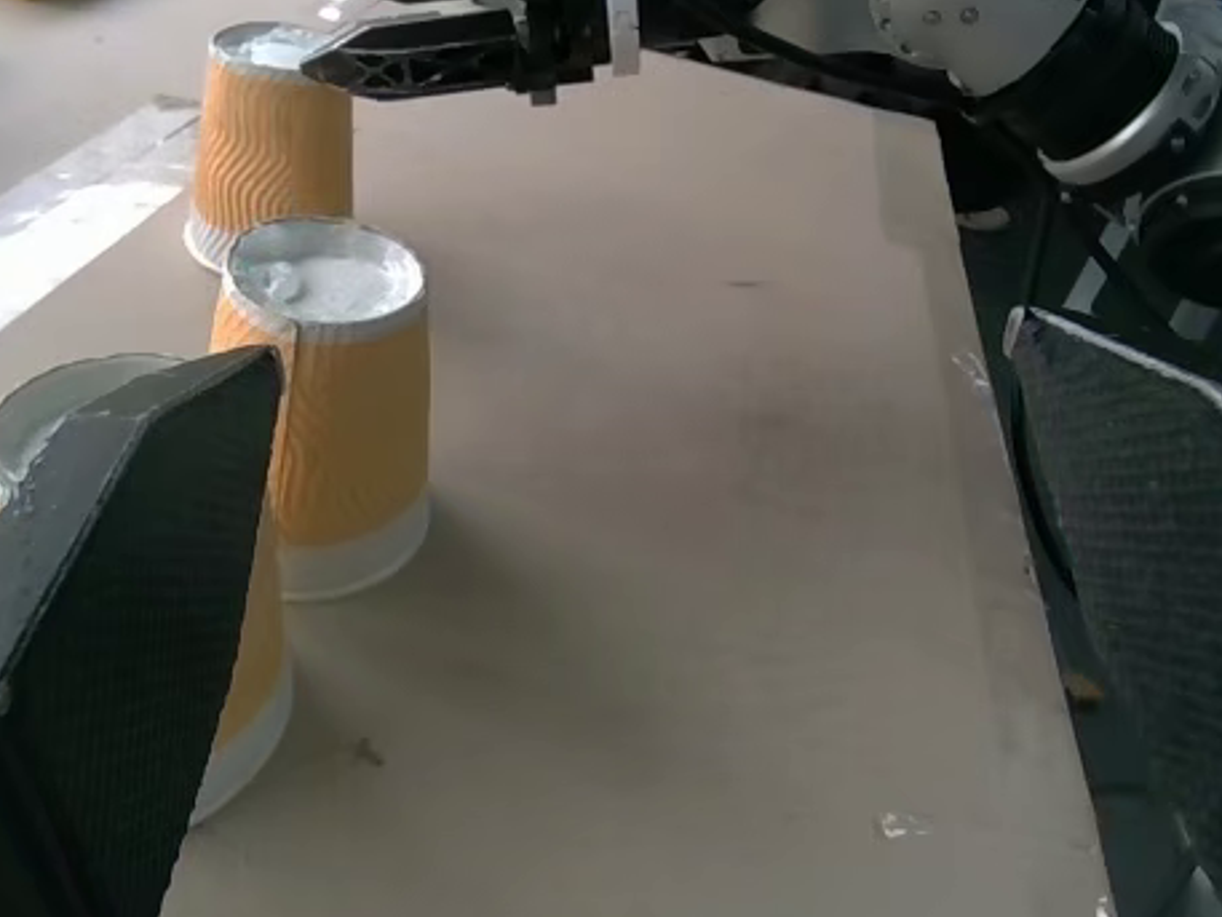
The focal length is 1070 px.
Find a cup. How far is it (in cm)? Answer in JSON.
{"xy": [324, 290], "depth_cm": 26.7}
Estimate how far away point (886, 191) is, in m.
0.599
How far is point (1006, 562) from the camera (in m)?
0.341
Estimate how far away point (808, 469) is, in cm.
36.8
